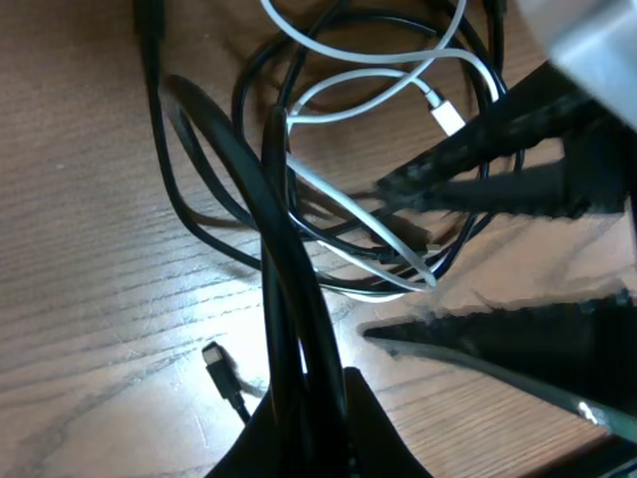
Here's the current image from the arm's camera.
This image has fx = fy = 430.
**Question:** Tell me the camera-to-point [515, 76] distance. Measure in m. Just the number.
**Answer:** 0.216

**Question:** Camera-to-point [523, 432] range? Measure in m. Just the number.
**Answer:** 0.301

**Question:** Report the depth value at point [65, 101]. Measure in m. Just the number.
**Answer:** 0.164

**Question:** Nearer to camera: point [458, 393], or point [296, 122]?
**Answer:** point [296, 122]

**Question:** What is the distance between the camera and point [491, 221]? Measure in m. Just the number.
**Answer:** 0.238

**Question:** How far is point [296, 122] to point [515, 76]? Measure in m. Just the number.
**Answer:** 0.116

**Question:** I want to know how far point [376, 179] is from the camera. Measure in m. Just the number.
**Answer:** 0.211

